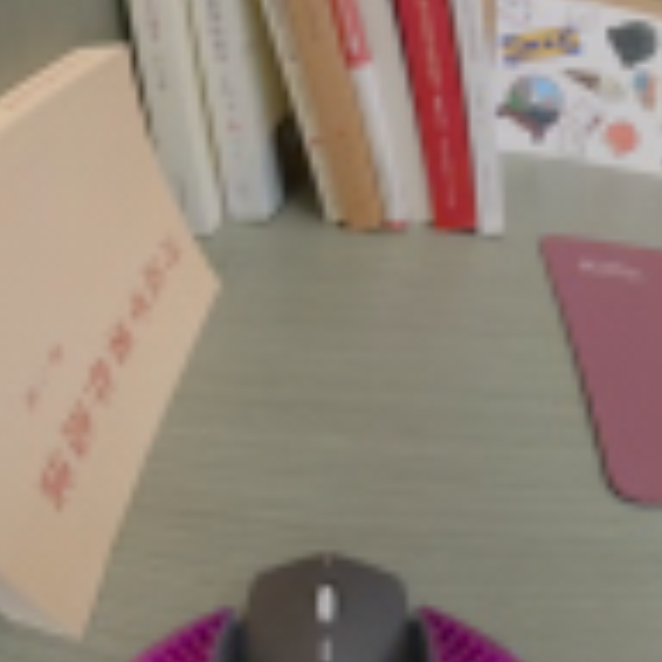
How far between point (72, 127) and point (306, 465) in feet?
0.57

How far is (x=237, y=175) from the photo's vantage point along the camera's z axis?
387 mm

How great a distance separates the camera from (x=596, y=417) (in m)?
0.27

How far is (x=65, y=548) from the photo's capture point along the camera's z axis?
0.19 m

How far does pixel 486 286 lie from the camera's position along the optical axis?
1.152 feet

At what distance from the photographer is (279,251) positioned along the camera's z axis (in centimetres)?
38.0

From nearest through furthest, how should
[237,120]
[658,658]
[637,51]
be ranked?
[658,658]
[237,120]
[637,51]

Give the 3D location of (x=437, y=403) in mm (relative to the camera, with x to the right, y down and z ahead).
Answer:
(50, 33, 279)

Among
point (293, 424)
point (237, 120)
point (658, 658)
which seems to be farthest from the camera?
point (237, 120)

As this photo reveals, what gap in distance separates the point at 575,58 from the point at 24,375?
48.9cm

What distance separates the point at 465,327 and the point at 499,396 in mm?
52

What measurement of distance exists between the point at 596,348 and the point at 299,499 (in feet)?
0.59

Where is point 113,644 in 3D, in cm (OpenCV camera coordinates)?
(-7.8, 11.1, 18.6)

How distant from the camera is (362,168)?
368mm

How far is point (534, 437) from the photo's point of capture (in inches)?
10.32

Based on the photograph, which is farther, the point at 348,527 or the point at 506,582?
the point at 348,527

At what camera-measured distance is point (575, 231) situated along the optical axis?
406 mm

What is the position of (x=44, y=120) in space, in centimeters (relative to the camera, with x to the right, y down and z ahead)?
(-10.8, -8.2, 20.2)

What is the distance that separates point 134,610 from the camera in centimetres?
19.8

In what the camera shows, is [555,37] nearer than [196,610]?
No

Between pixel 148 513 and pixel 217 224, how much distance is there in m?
0.22

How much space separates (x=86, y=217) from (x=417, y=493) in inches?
6.98

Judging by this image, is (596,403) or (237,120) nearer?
(596,403)
